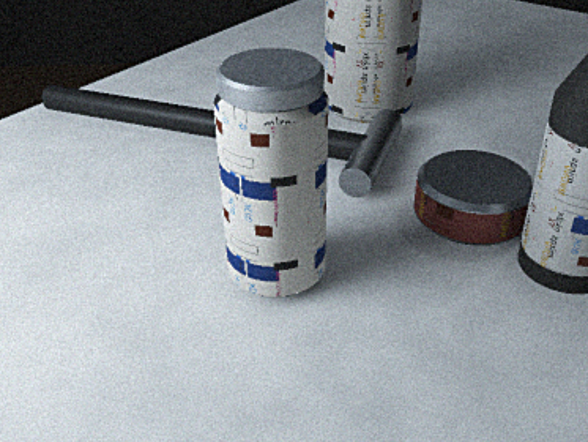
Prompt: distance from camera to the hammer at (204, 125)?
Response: 596 mm

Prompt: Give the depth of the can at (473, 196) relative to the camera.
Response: 464 mm

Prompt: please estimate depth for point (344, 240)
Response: 482 mm

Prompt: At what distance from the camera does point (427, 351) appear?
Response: 393 mm

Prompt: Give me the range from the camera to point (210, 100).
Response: 678 mm

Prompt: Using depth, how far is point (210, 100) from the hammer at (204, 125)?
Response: 91 mm

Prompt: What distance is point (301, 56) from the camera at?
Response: 382 mm

